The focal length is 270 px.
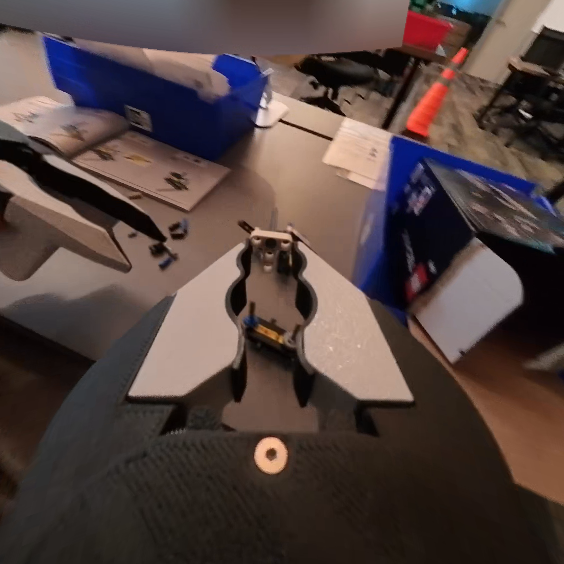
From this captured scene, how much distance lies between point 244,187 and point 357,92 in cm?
368.3

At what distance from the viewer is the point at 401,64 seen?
144.9cm

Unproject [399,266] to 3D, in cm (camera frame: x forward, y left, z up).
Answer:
(31.9, -13.4, 1.9)

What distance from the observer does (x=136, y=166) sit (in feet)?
1.246

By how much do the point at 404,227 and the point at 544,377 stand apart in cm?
19.8

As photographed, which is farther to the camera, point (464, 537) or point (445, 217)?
point (445, 217)

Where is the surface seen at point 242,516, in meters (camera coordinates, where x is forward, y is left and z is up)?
(0.045, 0.006, -0.037)

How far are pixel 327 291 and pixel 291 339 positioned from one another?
0.527 feet

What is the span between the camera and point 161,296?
26.8 centimetres

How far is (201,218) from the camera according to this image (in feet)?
1.141

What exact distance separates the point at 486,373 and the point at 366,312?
190 millimetres

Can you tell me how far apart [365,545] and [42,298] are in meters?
0.303

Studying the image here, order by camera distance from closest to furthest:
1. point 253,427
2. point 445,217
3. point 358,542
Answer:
point 358,542 → point 253,427 → point 445,217

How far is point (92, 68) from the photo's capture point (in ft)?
1.217

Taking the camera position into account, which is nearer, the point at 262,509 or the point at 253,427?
the point at 262,509

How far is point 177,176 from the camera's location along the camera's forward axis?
38.5cm

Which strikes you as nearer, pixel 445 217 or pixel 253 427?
pixel 253 427

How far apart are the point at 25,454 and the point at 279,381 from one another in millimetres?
189

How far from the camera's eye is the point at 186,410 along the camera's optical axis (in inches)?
2.52

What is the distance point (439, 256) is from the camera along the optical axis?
0.773ft

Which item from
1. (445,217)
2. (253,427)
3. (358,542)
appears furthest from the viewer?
(445,217)

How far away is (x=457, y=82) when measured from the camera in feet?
16.078

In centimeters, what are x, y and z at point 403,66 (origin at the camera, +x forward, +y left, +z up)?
(145.5, -66.4, 118.8)
